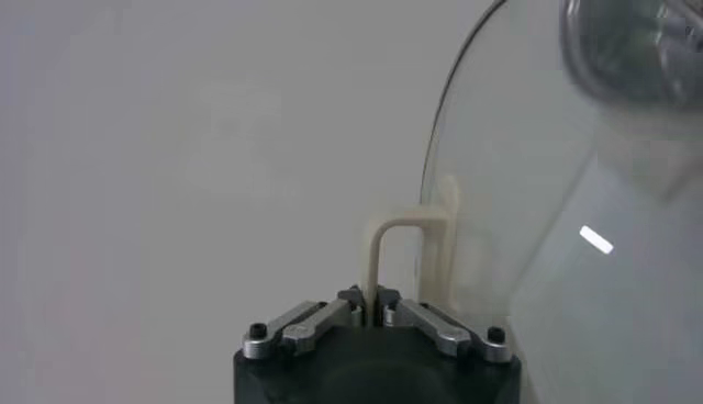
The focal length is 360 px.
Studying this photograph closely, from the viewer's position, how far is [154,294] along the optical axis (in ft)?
2.109

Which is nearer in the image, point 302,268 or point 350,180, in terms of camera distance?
point 350,180

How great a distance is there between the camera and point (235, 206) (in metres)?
0.597

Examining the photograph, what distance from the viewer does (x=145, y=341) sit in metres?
0.672

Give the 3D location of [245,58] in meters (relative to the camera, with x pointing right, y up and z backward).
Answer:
(-0.151, 0.203, -0.503)

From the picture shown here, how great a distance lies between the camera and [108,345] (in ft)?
2.198

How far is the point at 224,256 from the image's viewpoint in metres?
0.622

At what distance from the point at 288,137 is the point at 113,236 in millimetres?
347

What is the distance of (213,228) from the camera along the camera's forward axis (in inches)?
23.85

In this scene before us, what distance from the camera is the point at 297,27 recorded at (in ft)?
1.570

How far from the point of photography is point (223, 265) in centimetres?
62.5

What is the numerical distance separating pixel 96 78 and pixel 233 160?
22.6cm

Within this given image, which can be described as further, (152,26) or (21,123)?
(21,123)

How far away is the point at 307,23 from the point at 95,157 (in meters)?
0.393

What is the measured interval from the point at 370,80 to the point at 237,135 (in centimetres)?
22.1

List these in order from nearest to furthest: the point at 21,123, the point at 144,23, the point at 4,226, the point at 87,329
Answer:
the point at 144,23, the point at 21,123, the point at 4,226, the point at 87,329

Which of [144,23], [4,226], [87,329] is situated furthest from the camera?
[87,329]

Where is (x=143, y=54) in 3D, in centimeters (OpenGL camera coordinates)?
(-29.9, 21.2, -50.8)

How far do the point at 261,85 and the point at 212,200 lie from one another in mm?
207

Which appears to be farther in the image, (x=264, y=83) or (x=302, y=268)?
(x=302, y=268)

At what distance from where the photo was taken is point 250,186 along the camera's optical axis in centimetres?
58.9

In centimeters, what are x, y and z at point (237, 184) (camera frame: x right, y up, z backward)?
(-18.9, 3.1, -58.8)

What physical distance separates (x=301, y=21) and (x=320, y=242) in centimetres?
33.8
